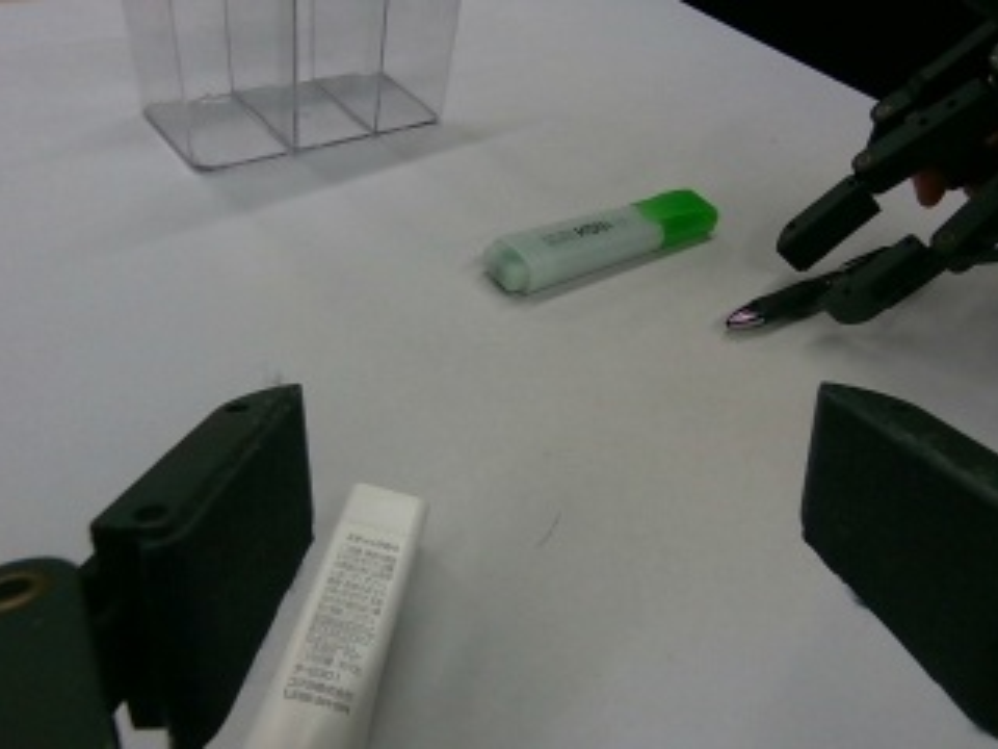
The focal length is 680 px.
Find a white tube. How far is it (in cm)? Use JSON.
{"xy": [313, 716], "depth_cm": 12.6}
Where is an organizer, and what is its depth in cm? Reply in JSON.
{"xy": [272, 76], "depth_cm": 26.2}
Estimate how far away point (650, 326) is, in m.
0.263
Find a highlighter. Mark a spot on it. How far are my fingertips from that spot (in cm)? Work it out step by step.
Where the fingertips would meet: pixel (562, 420), depth: about 11.4 cm
Highlighter: pixel (572, 248), depth: about 26.4 cm
Forward = object depth - fingertip depth = 26.4 - 11.4 = 15.0 cm
Right of the fingertips: about 1.7 cm
Down from the fingertips: about -5.7 cm
Total distance = sqrt(forward^2 + right^2 + down^2) = sqrt(15.0^2 + 1.7^2 + (-5.7)^2) = 16.1 cm
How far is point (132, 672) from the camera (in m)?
0.066
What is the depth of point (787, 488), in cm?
22.0
